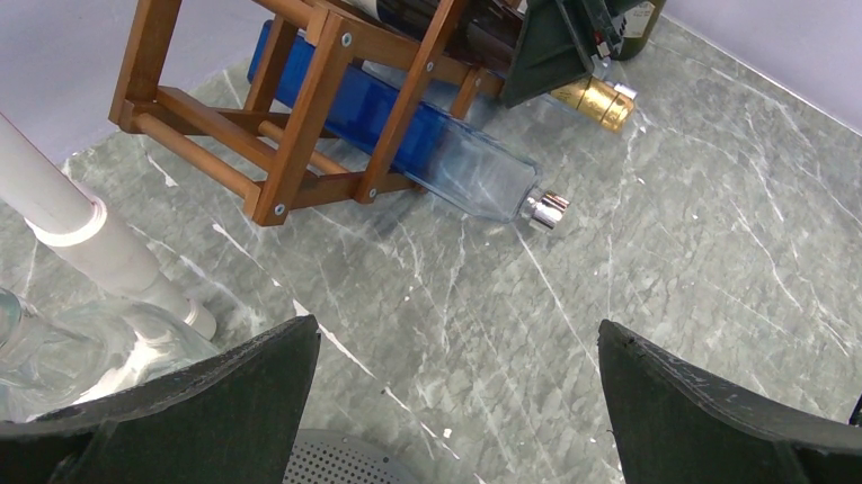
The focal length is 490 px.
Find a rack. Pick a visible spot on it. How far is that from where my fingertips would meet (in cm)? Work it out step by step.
Where the fingertips would meet: pixel (456, 330), depth ≈ 14.9 cm
Rack: pixel (153, 109), depth ≈ 31.0 cm
Forward = object depth - fingertip depth = 31.0 - 14.9 = 16.1 cm
Right of the fingertips ≈ -20.2 cm
Down from the fingertips ≈ -12.3 cm
Total distance = √(forward² + right² + down²) = √(16.1² + (-20.2)² + (-12.3)²) = 28.6 cm
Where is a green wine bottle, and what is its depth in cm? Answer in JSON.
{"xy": [638, 39], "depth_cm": 57.4}
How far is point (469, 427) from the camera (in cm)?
39.3
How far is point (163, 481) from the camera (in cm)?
7.7
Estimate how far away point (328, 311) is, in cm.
42.6
